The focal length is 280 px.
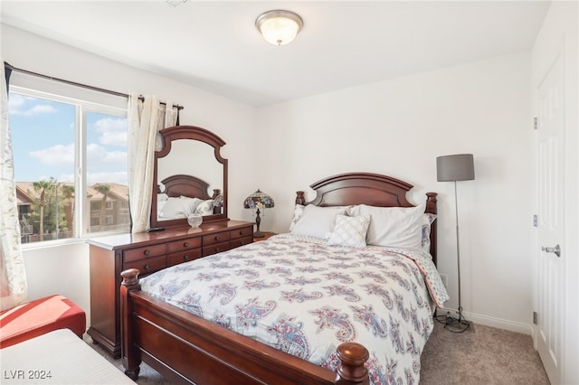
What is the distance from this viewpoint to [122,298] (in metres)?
1.87

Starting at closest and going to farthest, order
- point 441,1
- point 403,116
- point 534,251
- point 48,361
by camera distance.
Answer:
point 48,361, point 441,1, point 534,251, point 403,116

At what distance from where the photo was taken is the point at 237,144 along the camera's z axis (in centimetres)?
407

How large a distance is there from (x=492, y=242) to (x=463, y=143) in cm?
100

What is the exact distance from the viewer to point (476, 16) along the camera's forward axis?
2.04 m

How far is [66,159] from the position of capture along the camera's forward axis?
2.48m

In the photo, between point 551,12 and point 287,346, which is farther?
point 551,12

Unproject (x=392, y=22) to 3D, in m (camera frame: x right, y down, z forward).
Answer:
(0.77, -1.27, 2.09)

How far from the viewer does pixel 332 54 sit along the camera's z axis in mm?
2605

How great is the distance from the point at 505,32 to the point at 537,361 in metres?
2.57

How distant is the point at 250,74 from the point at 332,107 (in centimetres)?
115

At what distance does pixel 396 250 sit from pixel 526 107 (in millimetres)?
1751

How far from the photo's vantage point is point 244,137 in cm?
418

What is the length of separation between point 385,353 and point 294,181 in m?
2.87

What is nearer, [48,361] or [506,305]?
[48,361]

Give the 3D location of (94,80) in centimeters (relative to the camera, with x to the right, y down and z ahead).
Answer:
(-180, -103, 259)

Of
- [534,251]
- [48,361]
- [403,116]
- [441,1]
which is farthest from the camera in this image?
[403,116]

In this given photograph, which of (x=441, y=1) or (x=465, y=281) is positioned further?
(x=465, y=281)

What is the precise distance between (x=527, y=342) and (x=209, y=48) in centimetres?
373

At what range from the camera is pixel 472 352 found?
7.37ft

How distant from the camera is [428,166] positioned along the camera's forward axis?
9.79ft

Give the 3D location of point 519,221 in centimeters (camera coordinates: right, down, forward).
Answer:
(211, 27, 257)

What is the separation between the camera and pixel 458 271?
2773mm
